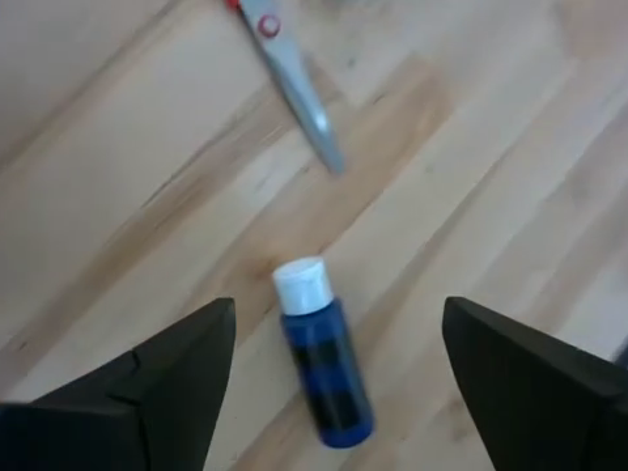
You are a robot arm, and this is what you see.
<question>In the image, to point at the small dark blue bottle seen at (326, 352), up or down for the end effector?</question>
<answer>down</answer>
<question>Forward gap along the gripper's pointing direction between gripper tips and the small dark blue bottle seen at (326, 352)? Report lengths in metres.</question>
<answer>0.081 meters</answer>
